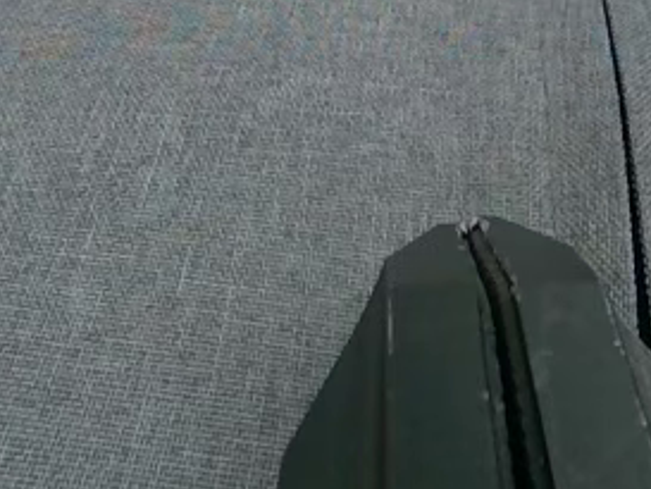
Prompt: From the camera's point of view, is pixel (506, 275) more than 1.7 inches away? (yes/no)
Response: Yes

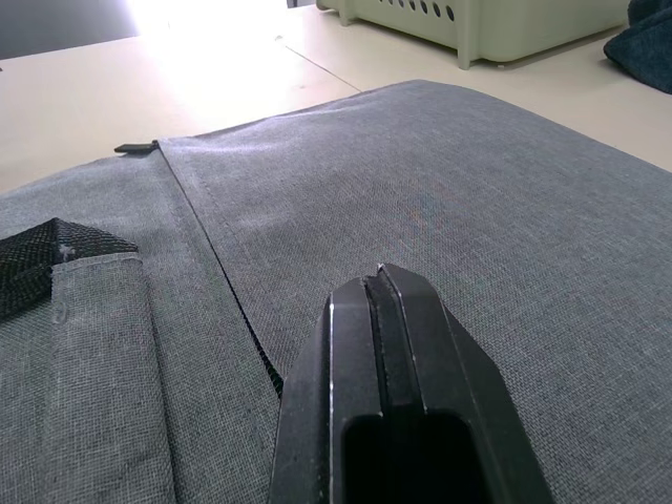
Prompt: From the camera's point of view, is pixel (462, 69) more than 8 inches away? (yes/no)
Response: Yes

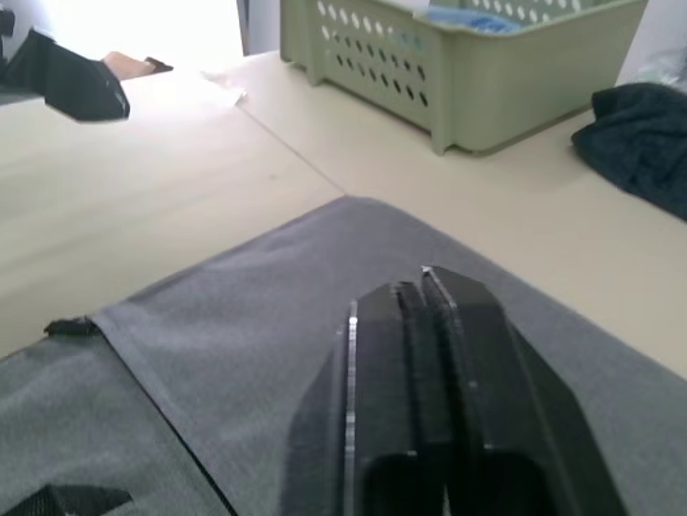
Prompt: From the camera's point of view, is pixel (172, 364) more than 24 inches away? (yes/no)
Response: No

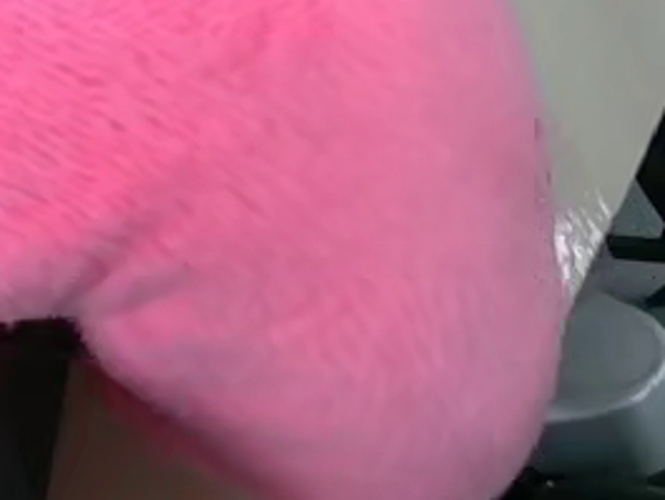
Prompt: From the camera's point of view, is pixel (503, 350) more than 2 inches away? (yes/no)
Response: Yes

